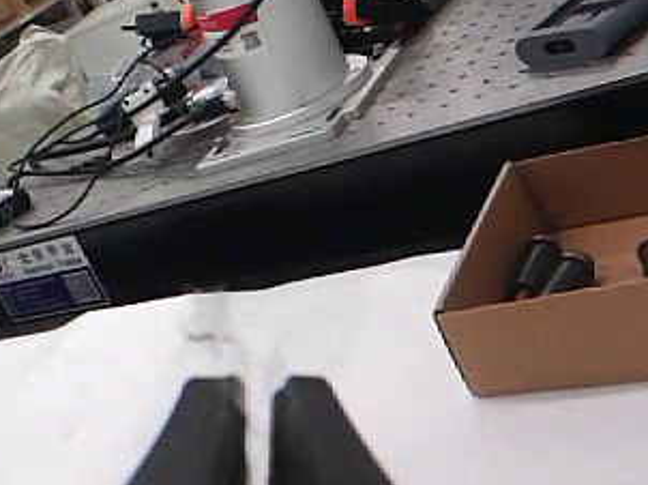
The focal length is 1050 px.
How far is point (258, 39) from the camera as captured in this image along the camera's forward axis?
0.790 meters

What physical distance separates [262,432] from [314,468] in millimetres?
474

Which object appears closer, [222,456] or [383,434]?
[222,456]

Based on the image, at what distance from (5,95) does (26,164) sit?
2451 mm

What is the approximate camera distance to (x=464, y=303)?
0.524m

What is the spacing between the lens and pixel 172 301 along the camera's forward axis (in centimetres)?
77.0

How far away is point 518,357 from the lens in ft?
1.606

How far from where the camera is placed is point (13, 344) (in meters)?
0.834

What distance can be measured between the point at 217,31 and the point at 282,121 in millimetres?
86

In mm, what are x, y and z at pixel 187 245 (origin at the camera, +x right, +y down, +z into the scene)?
(-108, 3, 825)

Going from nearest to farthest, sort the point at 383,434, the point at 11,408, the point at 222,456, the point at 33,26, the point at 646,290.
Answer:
the point at 222,456 → the point at 646,290 → the point at 383,434 → the point at 11,408 → the point at 33,26

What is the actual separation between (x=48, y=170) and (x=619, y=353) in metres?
0.680

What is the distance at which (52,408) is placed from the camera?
699mm

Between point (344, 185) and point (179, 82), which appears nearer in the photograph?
point (344, 185)

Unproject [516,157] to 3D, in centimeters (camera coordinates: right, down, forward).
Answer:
(12.3, -5.5, 68.2)

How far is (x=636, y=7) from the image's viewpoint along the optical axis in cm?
68.9

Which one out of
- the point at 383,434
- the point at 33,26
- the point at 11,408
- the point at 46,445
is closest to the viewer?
the point at 383,434

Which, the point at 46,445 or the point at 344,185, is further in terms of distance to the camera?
the point at 344,185

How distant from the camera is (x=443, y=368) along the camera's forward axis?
54.4 cm

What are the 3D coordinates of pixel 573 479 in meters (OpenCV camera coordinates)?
(0.099, 0.094, 0.434)

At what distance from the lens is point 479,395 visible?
1.673ft

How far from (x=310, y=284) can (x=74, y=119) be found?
1.622 feet

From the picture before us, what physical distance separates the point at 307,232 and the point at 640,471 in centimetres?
38.5
